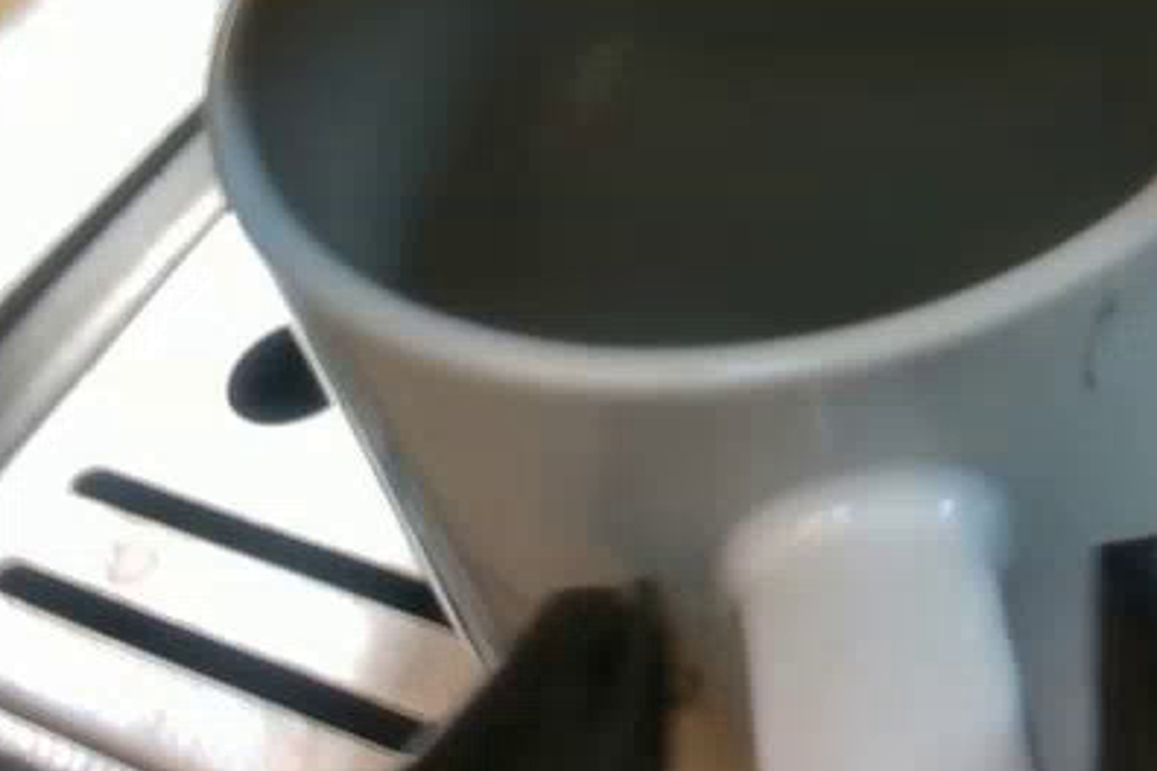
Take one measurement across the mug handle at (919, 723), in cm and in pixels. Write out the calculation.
True size ≈ 1.6 cm
Edges: (754, 748), (1020, 708)
Size in pixels = √((1020 - 754)² + (748 - 708)²) = 269 px
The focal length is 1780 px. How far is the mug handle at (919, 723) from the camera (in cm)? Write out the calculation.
Depth = focal length · true size / size in pixels = 1780 · 1.6 / 269 = 10.6 cm
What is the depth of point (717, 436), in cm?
10.9
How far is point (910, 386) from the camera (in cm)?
10.9
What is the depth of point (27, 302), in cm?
27.0
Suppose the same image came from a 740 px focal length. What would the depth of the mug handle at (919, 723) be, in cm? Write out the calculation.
Depth = focal length · true size / size in pixels = 740 · 1.6 / 269 = 4.4 cm
